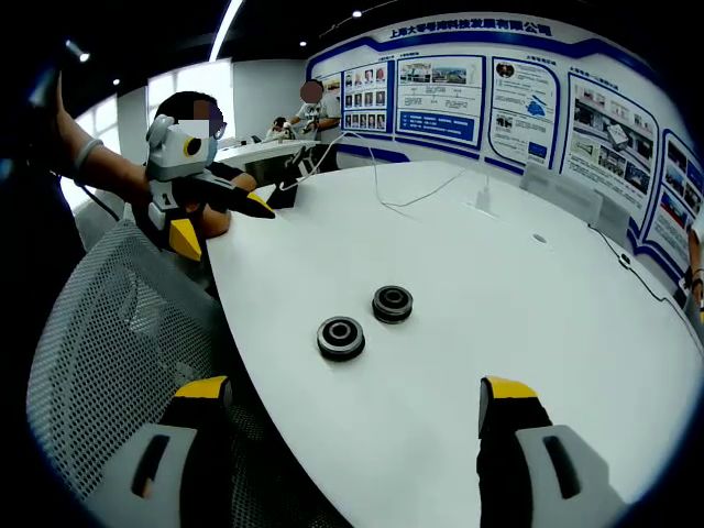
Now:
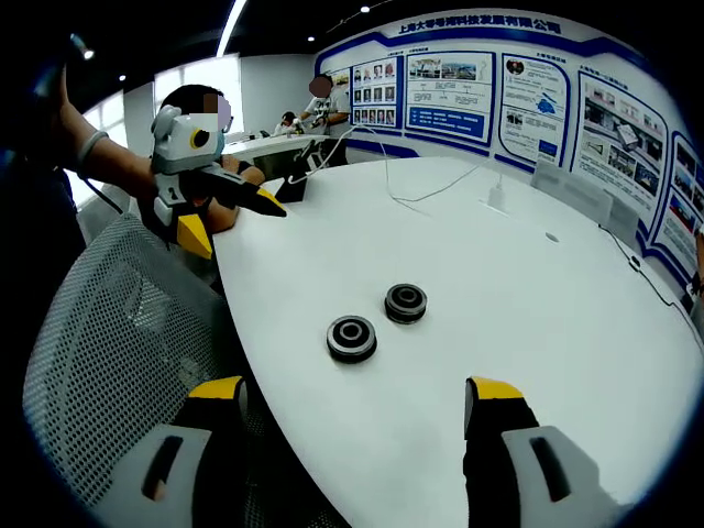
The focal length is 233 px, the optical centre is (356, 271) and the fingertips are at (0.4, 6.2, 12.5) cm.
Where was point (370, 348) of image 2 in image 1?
[358, 346]
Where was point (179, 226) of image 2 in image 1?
[172, 229]
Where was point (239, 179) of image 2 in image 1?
[229, 185]
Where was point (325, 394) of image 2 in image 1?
[316, 391]
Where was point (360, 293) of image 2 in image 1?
[349, 294]
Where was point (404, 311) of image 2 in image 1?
[390, 312]
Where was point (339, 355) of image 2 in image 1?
[329, 354]
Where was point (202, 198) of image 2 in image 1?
[195, 204]
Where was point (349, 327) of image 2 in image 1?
[338, 327]
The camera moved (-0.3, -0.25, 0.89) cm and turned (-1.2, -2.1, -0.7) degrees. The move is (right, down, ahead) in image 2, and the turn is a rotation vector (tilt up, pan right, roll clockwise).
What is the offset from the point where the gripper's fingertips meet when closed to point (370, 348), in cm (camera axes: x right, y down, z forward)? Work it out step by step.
Match in image 1: (358, 346)
Lens distortion: small
Corrected for the turn = (358, 346) rotated by (1.2, 2.1, 0.7) degrees = (366, 341)
Shift in y = 341 − 348 = -7 px, too small to triangulate
Depth by eye ≈ 18.7 cm
Right of the camera ≈ 1.2 cm
Down from the camera ≈ 6.4 cm
From the fingertips = (right, down, depth) − fingertips = (1.2, 6.4, 18.7) − (0.4, 6.2, 12.5) = (0.8, 0.2, 6.2) cm
Between the fingers? no
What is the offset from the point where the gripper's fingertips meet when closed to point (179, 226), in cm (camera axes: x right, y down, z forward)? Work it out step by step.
Match in image 1: (172, 229)
Lens distortion: too large to triangulate
Depth by eye ≈ 15.3 cm
Right of the camera ≈ -14.9 cm
Down from the camera ≈ -3.9 cm
From the fingertips = (right, down, depth) − fingertips = (-14.9, -3.9, 15.3) − (0.4, 6.2, 12.5) = (-15.3, -10.1, 2.8) cm
Between the fingers? no
